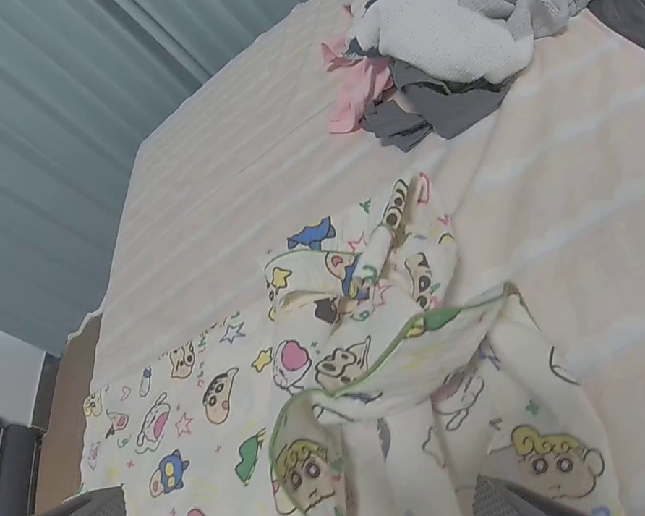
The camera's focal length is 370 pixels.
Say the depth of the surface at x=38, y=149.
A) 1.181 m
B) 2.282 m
A

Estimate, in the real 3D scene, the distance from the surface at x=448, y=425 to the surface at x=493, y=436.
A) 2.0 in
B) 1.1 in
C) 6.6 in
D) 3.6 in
B

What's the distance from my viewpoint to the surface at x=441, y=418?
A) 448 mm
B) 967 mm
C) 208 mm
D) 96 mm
C

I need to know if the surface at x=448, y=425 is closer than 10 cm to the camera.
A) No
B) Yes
A

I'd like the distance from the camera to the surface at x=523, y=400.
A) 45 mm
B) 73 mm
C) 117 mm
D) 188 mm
D

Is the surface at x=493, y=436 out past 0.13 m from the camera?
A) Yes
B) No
A

